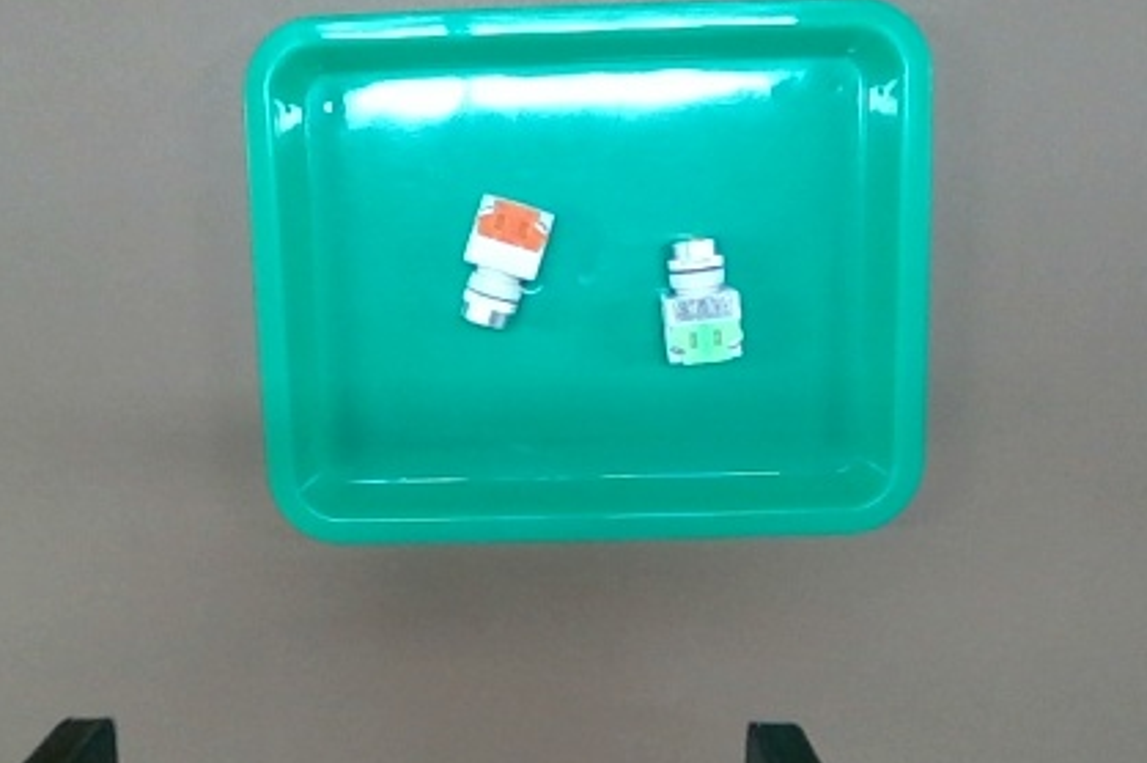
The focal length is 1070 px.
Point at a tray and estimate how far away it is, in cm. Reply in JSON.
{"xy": [764, 127], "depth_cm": 53.9}
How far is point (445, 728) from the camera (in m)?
0.589
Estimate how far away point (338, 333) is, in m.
0.561
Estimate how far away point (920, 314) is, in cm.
52.1
